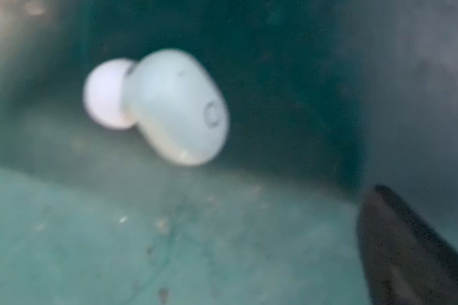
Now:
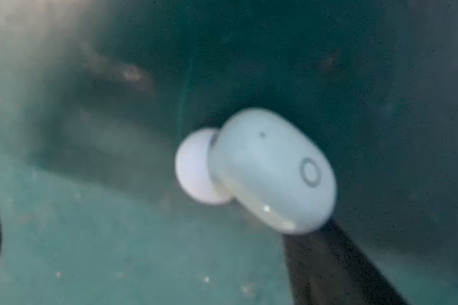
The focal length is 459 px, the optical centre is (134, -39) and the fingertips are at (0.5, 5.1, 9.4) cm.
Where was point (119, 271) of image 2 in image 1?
[38, 224]
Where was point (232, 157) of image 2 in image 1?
[146, 95]
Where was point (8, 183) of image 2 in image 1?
out of view
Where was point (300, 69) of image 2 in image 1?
out of view
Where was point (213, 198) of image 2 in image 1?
[120, 123]
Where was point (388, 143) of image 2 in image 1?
[271, 55]
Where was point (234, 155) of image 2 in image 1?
[148, 94]
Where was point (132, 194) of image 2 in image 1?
[44, 138]
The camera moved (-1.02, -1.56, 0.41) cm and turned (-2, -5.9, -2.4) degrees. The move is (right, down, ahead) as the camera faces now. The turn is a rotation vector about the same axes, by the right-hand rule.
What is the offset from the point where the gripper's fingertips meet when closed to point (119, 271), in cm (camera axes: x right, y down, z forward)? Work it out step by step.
Same point in image 1: (38, 224)
Lens distortion: small
Corrected for the turn = (38, 224) rotated by (2, 5.9, 2.4) degrees = (78, 196)
Disparity in y = 196 - 271 = -75 px
Pixels from centre = 196 - (-39) = 235 px
Depth = (focal length × move down - pixels from centre × move ahead) / disparity = (459 × (-1.56) - 235 × 0.41) / (-75) = (-716.04 - 96.35) / (-75) = -812.39 / (-75) = 10.8 cm
Right of the camera ≈ -0.4 cm
Down from the camera ≈ 6.8 cm
Offset = (right, down, depth) - fingertips = (-0.4, 6.8, 10.8) - (0.5, 5.1, 9.4) = (-0.9, 1.7, 1.4) cm
Is that point where the fingertips would close? no
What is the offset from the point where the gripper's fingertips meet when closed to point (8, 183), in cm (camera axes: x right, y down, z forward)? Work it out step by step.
Same point in image 1: out of view, so can't triangulate
Estimated depth ≈ 11.2 cm
Right of the camera ≈ -3.1 cm
Down from the camera ≈ 5.1 cm
Offset = (right, down, depth) - fingertips = (-3.1, 5.1, 11.2) - (0.5, 5.1, 9.4) = (-3.6, 0.0, 1.8) cm
Is that point where the fingertips would close? no
